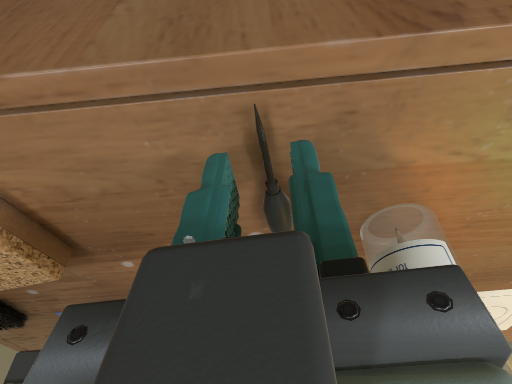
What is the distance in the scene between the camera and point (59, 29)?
0.607 ft

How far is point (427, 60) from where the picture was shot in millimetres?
152

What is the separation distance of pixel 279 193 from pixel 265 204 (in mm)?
13

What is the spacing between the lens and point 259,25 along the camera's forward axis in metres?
0.163

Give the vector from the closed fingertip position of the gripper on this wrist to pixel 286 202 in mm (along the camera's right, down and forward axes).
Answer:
(16, 17, 48)

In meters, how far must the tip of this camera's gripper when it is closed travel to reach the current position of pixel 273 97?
0.038

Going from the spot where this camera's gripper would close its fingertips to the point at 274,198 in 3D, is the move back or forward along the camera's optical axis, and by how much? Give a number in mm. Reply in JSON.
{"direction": "forward", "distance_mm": 42}

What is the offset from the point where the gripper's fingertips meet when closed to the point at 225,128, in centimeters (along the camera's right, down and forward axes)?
(-2.0, -2.5, 1.8)

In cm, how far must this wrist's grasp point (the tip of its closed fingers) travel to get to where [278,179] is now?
5.1

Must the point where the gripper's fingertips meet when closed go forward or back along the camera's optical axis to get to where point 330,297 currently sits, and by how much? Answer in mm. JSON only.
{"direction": "back", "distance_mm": 89}

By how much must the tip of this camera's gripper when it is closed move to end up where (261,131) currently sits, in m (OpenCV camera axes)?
(-0.001, -0.021, 0.007)

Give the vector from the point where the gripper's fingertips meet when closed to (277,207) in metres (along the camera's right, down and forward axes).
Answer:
(0.010, 0.020, 0.046)

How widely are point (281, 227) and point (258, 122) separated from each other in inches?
3.29

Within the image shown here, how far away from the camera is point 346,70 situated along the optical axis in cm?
15.5

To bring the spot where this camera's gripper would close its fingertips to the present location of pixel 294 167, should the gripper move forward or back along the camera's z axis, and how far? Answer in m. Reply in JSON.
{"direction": "back", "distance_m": 0.028}

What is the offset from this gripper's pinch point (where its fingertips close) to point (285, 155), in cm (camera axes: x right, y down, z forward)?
(1.4, -1.2, 3.5)

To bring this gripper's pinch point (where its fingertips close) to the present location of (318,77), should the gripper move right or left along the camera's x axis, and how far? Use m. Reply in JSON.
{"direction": "right", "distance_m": 0.027}

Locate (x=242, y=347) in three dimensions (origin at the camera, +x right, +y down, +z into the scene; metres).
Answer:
(-0.002, 0.020, 0.041)

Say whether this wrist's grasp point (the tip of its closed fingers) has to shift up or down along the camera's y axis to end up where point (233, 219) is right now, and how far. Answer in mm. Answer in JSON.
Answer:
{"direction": "down", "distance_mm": 23}
